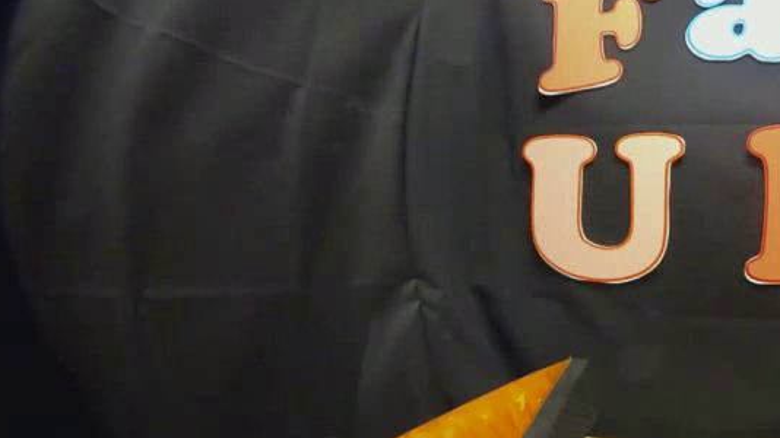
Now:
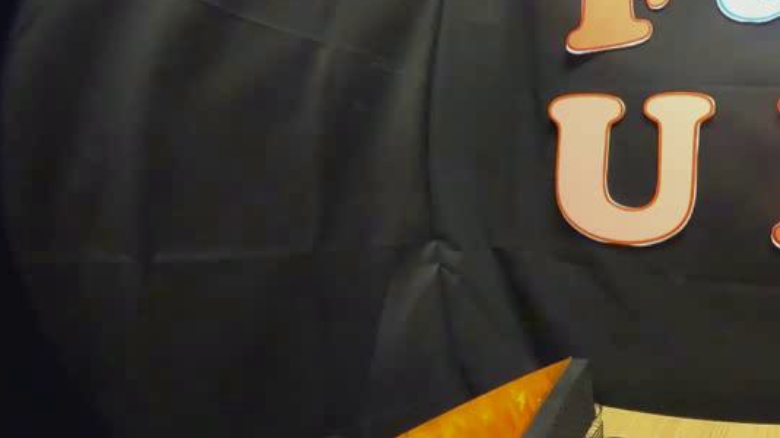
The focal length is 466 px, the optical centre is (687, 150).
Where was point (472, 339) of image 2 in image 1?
[455, 375]
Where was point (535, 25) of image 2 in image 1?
[508, 65]
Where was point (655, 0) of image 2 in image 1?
[624, 40]
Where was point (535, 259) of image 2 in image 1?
[513, 296]
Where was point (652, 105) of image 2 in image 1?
[623, 146]
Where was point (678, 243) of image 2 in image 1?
[653, 279]
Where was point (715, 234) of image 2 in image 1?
[689, 270]
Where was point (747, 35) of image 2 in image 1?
[715, 73]
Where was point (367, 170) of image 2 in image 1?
[346, 210]
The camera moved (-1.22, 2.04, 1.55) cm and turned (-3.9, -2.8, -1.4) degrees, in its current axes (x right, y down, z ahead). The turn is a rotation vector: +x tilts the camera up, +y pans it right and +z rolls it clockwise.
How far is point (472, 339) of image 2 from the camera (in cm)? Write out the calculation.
In image 1: (455, 375)
Lens distortion: too large to triangulate
Estimated depth ≈ 82.2 cm
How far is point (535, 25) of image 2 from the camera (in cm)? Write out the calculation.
In image 1: (508, 65)
Lens distortion: too large to triangulate
Estimated depth ≈ 96.0 cm
